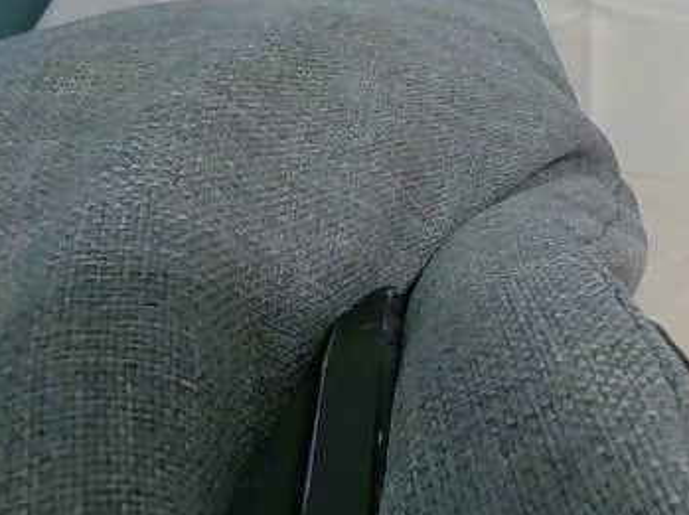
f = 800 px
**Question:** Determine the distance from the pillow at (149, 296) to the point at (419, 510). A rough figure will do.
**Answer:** about 3 cm

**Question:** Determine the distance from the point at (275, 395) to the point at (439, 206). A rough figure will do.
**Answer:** about 4 cm

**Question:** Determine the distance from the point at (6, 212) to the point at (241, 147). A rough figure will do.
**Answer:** about 3 cm

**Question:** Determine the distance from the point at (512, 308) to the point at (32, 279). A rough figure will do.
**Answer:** about 5 cm

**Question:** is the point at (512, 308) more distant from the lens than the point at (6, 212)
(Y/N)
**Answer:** N

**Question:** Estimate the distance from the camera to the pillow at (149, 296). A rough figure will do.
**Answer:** about 8 cm

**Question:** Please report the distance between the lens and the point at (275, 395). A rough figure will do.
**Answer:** about 8 cm

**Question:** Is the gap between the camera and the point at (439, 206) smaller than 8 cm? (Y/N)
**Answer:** N

